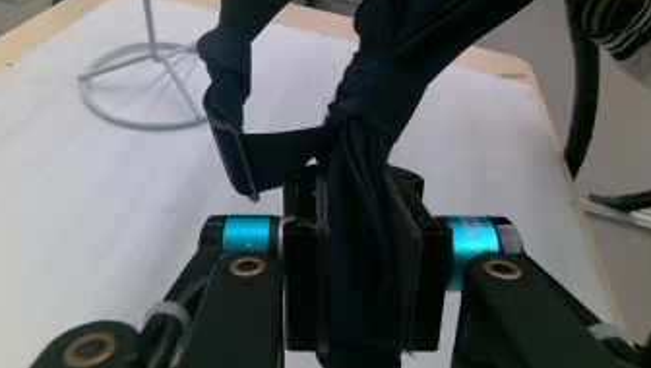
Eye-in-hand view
- further back: point (70, 250) or point (276, 287): point (70, 250)
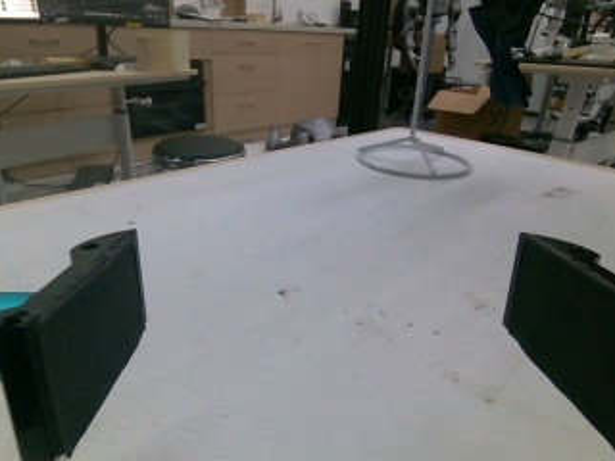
- further back: point (196, 339) or point (83, 335): point (196, 339)
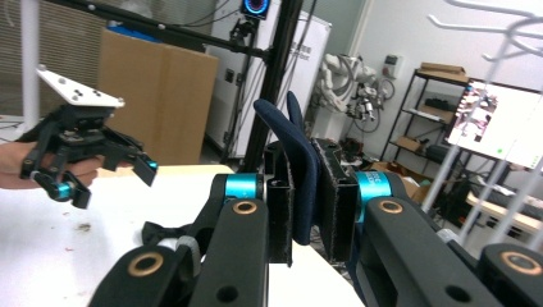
- further back: point (331, 13) or point (270, 53): point (331, 13)
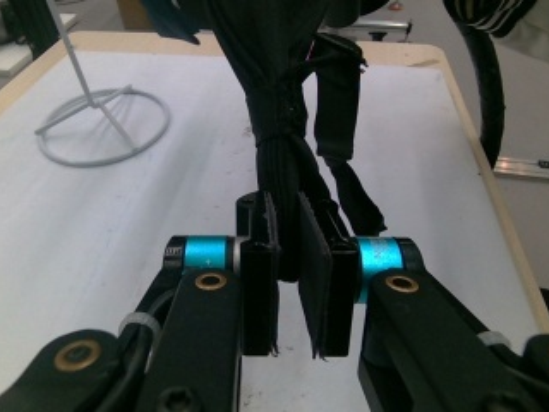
- further back: point (345, 79) or point (498, 100): point (498, 100)
